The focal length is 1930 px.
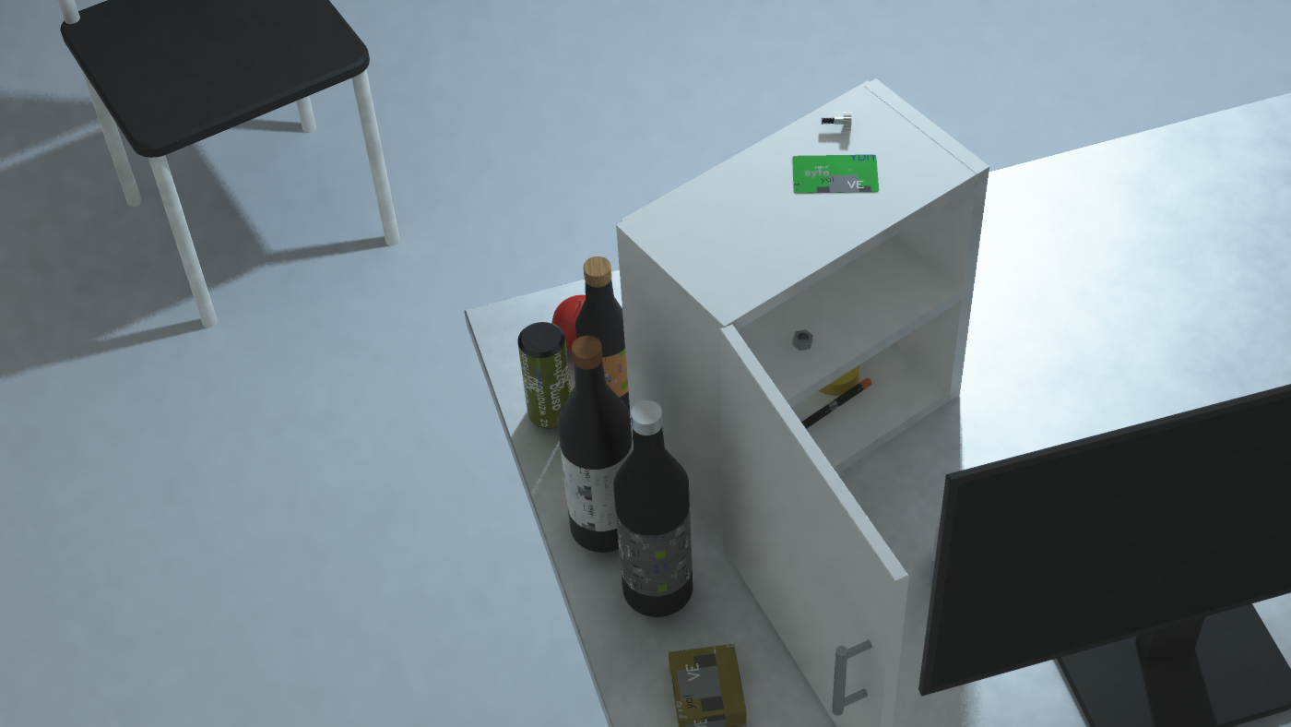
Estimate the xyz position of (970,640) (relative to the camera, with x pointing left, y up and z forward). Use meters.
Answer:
(-0.308, -0.263, 1.830)

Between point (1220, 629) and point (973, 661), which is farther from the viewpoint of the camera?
point (1220, 629)

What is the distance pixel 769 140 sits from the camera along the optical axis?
2.002 m

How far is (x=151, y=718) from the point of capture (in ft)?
9.987

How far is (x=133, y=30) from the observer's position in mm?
3424

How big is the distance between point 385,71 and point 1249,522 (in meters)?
2.587

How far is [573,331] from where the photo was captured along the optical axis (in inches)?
88.91

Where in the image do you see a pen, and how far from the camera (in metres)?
[836, 402], 2.206 metres

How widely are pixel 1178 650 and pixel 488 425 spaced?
1.644 metres

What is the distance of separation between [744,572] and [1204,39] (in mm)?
2359

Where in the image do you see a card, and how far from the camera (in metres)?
(835, 173), 1.965 metres

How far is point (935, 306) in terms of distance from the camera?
6.809 ft

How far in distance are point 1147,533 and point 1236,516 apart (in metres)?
0.092

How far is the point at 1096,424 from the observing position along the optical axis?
220.3 centimetres

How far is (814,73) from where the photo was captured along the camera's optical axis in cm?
396.6

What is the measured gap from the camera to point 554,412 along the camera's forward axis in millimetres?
2207

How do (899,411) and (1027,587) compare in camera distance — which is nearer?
(1027,587)

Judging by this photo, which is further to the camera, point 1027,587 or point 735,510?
point 735,510

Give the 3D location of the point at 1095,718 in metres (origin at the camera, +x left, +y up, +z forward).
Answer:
(-0.454, -0.358, 1.949)
